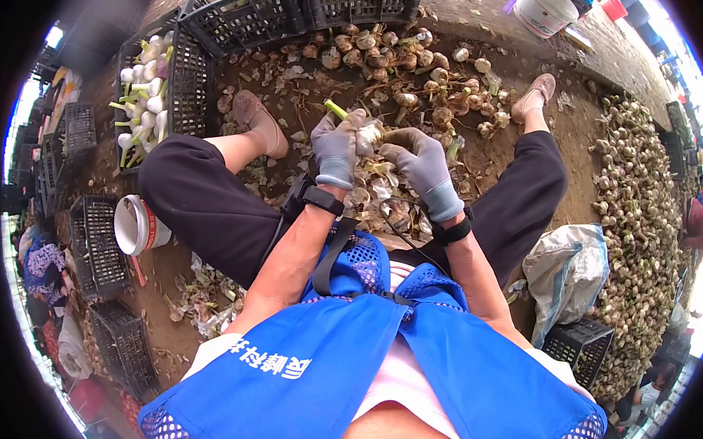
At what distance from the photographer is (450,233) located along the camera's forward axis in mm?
308

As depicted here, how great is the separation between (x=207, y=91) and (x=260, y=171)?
1.079 feet

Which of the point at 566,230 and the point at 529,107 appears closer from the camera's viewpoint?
the point at 529,107

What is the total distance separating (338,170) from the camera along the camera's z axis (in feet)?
1.071

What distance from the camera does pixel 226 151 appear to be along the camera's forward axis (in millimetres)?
379

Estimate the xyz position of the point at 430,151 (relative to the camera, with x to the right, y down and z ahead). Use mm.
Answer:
(103, -90, 296)

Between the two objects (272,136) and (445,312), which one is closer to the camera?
(445,312)

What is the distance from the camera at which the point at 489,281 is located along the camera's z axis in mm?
292

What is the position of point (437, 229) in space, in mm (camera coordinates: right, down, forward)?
(123, 15, 328)

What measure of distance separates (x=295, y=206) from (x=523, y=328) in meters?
0.895

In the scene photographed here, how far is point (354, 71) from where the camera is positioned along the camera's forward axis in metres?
0.583

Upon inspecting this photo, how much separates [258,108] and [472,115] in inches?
24.06

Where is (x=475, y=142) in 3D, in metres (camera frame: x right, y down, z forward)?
(0.368, -0.232, 0.621)

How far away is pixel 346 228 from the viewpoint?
1.260 feet

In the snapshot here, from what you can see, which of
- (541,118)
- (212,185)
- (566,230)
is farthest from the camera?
(566,230)

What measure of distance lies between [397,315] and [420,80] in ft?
2.176

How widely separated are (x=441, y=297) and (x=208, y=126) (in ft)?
2.498

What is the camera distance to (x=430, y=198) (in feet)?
0.993

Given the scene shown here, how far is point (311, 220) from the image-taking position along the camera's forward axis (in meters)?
0.327

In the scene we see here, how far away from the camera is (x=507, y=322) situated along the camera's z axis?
10.55 inches

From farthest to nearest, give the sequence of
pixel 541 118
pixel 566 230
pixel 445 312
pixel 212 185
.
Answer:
1. pixel 566 230
2. pixel 541 118
3. pixel 212 185
4. pixel 445 312

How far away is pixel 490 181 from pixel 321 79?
1.918 ft

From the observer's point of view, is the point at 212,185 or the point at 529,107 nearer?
the point at 212,185
